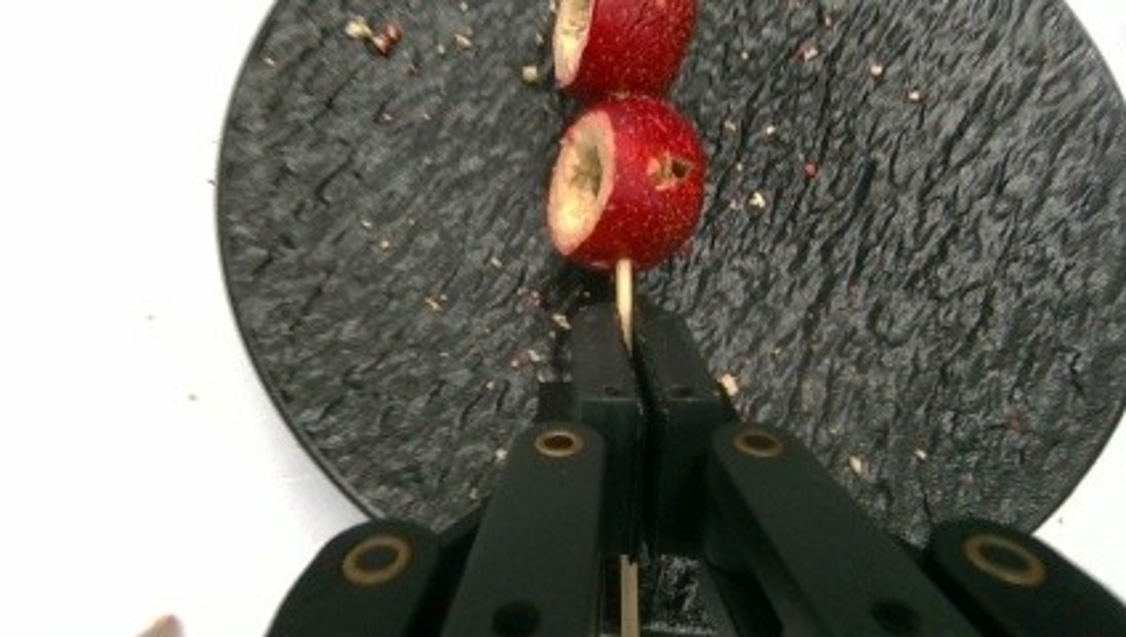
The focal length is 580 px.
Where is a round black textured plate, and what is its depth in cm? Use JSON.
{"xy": [896, 293], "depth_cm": 13.2}
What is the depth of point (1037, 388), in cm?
11.8
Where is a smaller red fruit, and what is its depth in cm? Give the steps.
Position in the image: (628, 179)
Edges: (626, 99), (626, 258)
Size in the image = 258 - 99 = 159 px
Physical size ~ 2.5 cm
Distance from the camera = focal length * physical size / size in the image = 580 * 2.5 / 159 = 9.1 cm
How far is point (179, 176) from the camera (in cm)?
15.1
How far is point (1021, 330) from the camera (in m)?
0.124
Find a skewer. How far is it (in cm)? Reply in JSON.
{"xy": [622, 272], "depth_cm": 9.7}
